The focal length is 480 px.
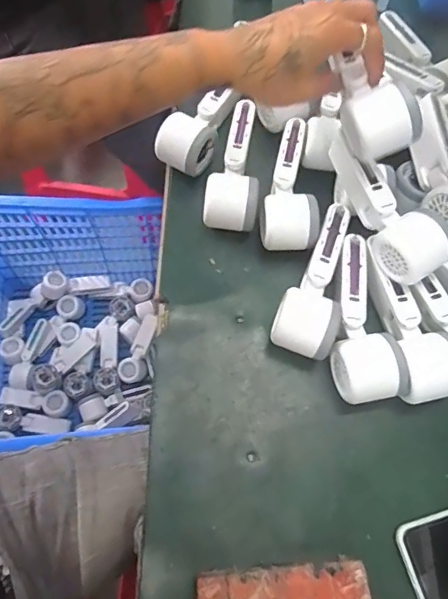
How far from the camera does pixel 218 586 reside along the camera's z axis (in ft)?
1.244

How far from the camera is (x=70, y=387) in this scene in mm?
1135

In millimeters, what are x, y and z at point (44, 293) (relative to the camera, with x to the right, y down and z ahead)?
(-455, -17, 1218)

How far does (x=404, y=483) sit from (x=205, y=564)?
0.622 feet

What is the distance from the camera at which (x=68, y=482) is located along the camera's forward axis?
22.65 inches

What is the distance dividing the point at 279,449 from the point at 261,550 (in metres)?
0.082

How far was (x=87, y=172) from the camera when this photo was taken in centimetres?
144.7

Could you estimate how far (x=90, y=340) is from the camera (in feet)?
3.834

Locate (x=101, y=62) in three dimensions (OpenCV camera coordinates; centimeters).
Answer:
(-9.2, -17.6, 34.9)

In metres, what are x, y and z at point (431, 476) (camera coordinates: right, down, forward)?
(0.189, 0.160, 0.456)

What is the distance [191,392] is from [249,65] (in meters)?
0.295

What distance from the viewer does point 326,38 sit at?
0.378 metres

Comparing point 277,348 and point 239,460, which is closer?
point 239,460

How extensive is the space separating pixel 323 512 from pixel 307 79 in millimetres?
370

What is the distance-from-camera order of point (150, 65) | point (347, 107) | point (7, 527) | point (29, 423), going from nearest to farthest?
point (150, 65) < point (347, 107) < point (7, 527) < point (29, 423)

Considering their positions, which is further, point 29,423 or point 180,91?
point 29,423

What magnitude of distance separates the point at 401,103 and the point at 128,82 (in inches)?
8.89

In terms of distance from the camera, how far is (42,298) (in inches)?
48.22

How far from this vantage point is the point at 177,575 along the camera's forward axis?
41.2 centimetres

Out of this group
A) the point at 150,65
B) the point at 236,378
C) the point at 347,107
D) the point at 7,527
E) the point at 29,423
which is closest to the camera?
the point at 150,65

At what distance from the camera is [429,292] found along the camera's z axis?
19.23 inches

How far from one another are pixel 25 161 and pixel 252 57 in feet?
0.648

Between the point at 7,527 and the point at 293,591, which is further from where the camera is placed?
the point at 7,527
